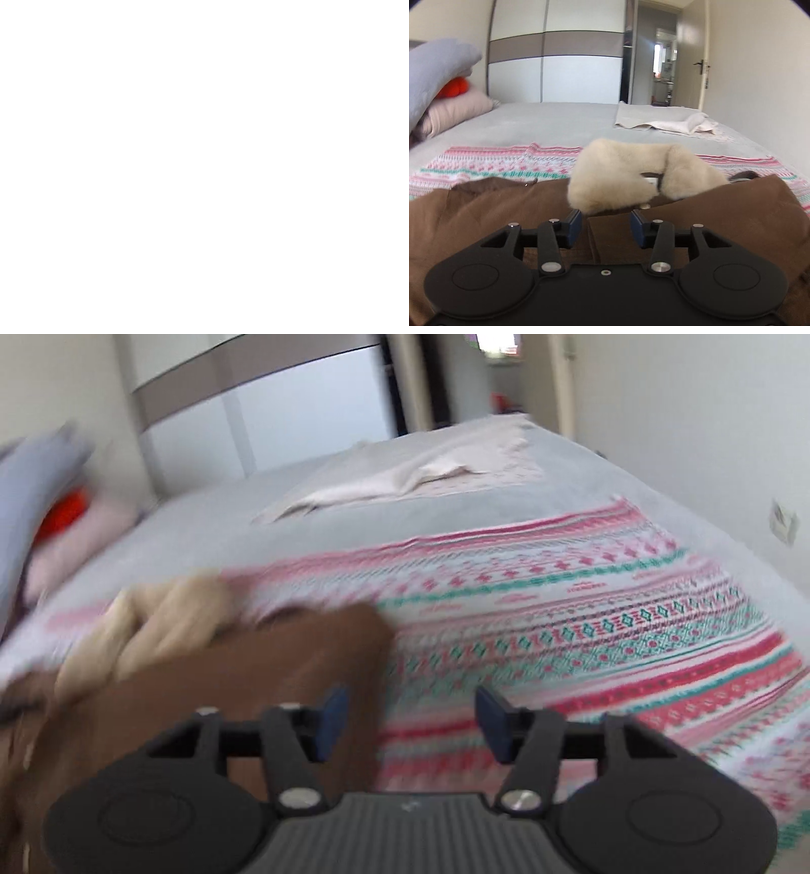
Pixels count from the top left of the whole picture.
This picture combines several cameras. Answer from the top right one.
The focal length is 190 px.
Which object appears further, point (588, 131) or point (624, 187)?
point (588, 131)

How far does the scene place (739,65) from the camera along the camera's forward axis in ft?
3.758

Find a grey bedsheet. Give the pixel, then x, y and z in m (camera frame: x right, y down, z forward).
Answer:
(549, 123), at (-0.220, -0.185, 0.690)

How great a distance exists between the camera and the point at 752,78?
3.466 ft

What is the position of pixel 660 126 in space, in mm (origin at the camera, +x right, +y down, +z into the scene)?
(205, -166, 659)

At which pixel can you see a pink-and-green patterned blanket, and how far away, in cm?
[492,163], 36.4 cm

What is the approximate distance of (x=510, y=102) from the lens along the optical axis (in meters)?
1.805

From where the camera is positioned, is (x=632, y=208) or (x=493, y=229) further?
(x=632, y=208)

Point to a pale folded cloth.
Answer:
(669, 119)

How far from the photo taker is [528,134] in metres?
0.558

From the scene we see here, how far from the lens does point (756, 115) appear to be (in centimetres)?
111.9

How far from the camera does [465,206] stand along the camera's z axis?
19.0cm

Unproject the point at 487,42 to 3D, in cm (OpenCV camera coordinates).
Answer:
(-135.0, -146.7, 141.9)

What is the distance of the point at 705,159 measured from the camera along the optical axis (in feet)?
1.503

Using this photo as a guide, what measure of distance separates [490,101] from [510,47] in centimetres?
113.4

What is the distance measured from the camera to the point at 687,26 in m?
1.715

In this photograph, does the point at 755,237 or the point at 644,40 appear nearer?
the point at 755,237

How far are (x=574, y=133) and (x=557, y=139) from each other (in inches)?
3.38

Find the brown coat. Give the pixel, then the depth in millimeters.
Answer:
(722, 220), 192 millimeters

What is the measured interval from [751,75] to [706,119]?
91.2 cm

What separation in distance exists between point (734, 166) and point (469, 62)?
1214 mm
